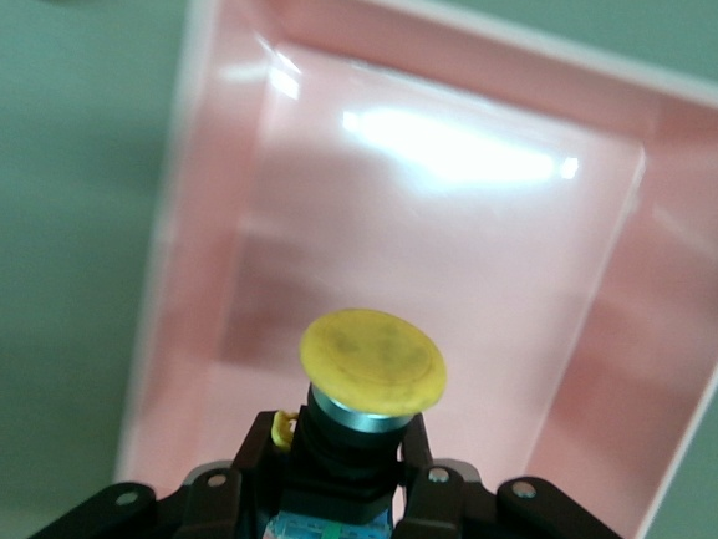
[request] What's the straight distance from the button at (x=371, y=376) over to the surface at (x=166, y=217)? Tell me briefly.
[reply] Around 21.1 centimetres.
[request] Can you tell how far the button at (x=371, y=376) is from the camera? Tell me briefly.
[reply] 12.3 centimetres, roughly.
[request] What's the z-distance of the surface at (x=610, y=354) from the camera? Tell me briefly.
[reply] 27.1 centimetres.
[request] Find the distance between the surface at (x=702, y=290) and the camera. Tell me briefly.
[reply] Somewhere near 22.3 centimetres.
